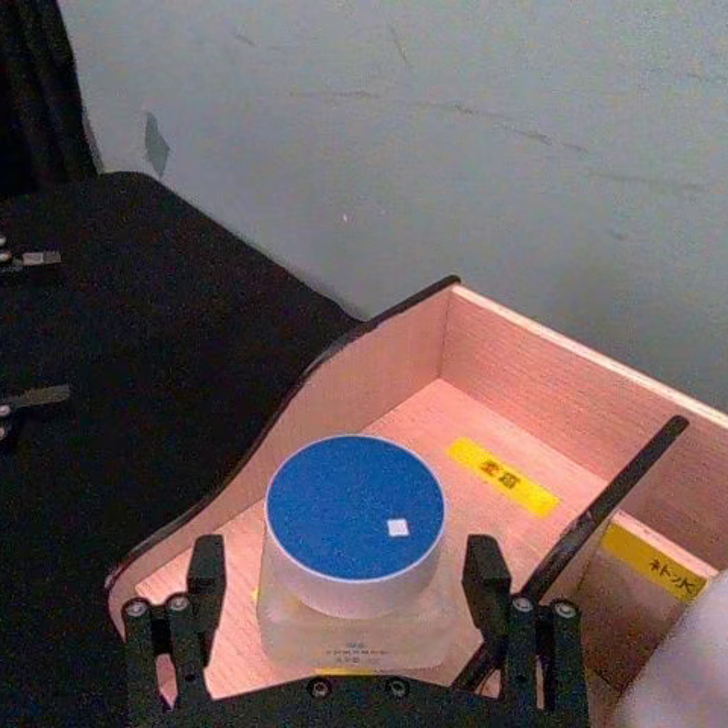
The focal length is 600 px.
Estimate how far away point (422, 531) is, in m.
0.16
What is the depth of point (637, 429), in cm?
22.4
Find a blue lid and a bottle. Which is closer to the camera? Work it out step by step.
Blue lid: pixel (354, 508), depth ~ 16.6 cm
Bottle: pixel (727, 668), depth ~ 12.2 cm
Comparison: 12.2 < 16.6
Closer: bottle
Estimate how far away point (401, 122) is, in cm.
36.7
